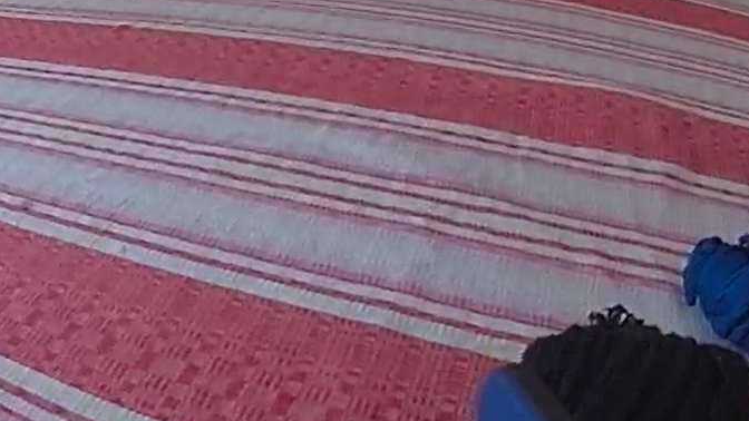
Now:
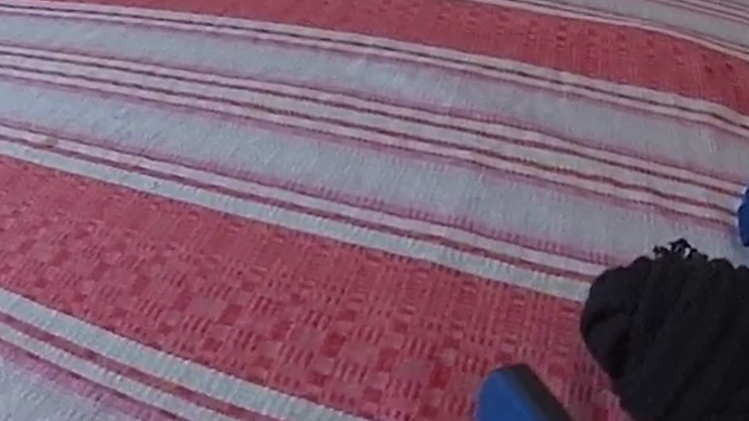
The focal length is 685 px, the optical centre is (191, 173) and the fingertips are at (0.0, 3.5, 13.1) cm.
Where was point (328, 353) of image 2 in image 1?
[278, 412]
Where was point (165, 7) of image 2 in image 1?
[139, 70]
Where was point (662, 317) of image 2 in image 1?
[586, 386]
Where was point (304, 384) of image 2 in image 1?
out of view
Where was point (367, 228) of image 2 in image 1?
[320, 294]
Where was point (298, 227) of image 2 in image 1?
[255, 292]
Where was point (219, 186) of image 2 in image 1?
[182, 251]
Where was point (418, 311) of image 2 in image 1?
[364, 372]
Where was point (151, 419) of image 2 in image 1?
out of view
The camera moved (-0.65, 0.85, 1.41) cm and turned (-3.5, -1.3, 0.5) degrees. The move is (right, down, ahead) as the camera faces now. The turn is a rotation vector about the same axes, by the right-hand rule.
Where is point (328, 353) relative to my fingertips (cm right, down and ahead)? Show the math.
Match in image 1: (278, 412)
Lens distortion: small
With the camera's turn undone = (278, 412) rotated by (3.5, 1.3, -0.5) degrees = (294, 366)
Disparity in x = 294 - 328 = -34 px
Pixels from centre = 294 - 191 = 103 px
Depth = (focal length * move right - pixels from centre * move ahead) / disparity = (685 * (-0.65) - 103 * 1.41) / (-34) = (-445.25 - 145.23) / (-34) = -590.48 / (-34) = 17.4 cm
Right of the camera ≈ 3.6 cm
Down from the camera ≈ 4.8 cm
Offset = (right, down, depth) - fingertips = (3.6, 4.8, 17.4) - (0.0, 3.5, 13.1) = (3.6, 1.3, 4.3) cm
Would closing now pinch that exact spot? no
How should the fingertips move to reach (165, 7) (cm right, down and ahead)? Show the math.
Match in image 1: (139, 70)
Lens distortion: too large to triangulate
Depth by eye ≈ 33.7 cm
Right of the camera ≈ -1.3 cm
Down from the camera ≈ -8.4 cm
Offset = (right, down, depth) - fingertips = (-1.3, -8.4, 33.7) - (0.0, 3.5, 13.1) = (-1.3, -11.9, 20.6) cm
Would closing now pinch that exact spot? no
